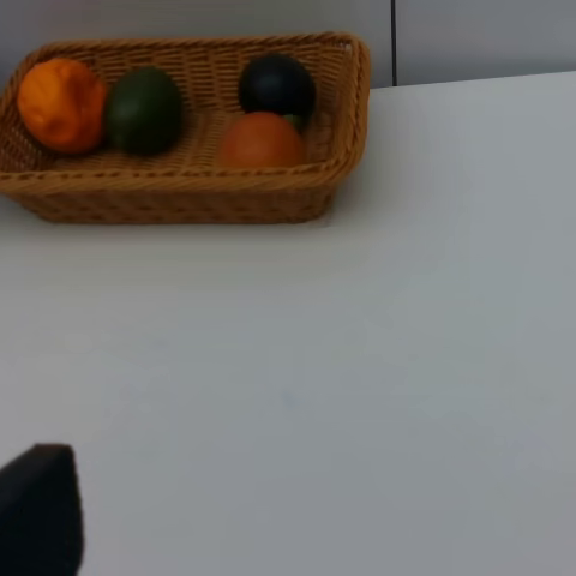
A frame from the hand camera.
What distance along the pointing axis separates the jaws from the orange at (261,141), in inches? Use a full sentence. The axial distance from the jaws to the orange at (261,141) is 17.3 inches.
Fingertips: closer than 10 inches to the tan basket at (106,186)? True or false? false
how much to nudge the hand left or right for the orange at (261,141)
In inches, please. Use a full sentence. The left/right displacement of the orange at (261,141) relative to the tool tip is 1.7 inches to the left.
